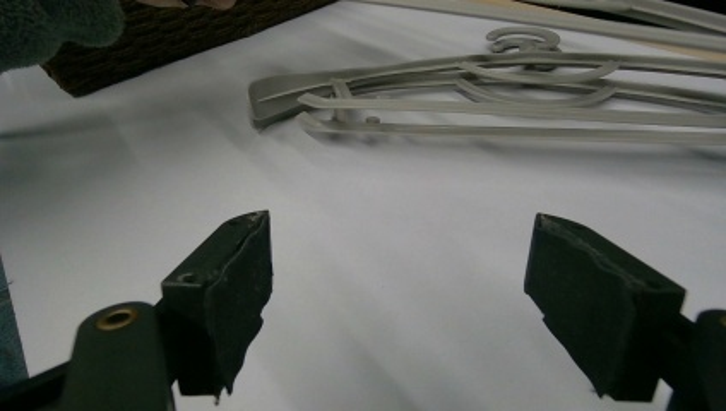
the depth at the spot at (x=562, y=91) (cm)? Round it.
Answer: approximately 30 centimetres
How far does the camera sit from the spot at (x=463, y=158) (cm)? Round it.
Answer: approximately 26 centimetres
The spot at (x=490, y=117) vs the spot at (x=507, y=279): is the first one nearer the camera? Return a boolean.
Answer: false
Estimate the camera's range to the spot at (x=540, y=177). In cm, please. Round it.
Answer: approximately 24 centimetres
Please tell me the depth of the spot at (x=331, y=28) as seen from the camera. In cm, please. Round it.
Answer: approximately 44 centimetres
